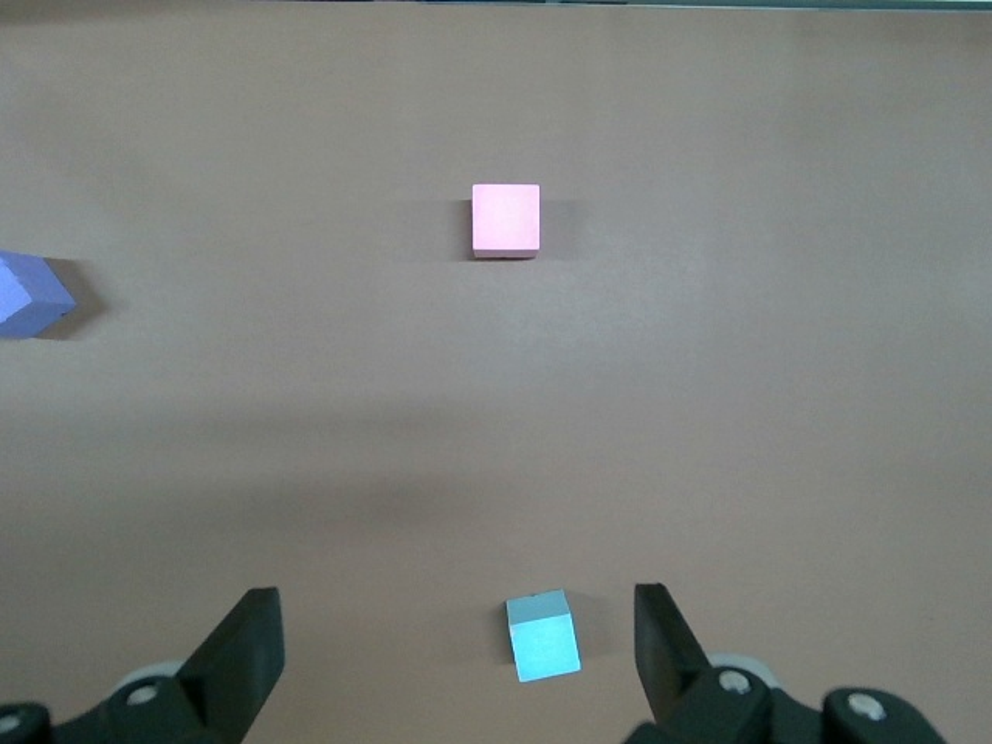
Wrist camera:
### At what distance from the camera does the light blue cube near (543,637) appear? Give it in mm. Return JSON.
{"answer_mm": 585}

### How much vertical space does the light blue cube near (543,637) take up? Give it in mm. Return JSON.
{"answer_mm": 52}

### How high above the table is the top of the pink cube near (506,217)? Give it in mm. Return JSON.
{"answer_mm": 56}

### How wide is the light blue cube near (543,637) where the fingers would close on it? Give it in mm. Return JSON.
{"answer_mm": 62}

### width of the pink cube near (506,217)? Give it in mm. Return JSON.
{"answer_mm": 60}

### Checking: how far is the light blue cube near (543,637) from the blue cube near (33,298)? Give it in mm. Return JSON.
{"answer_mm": 575}

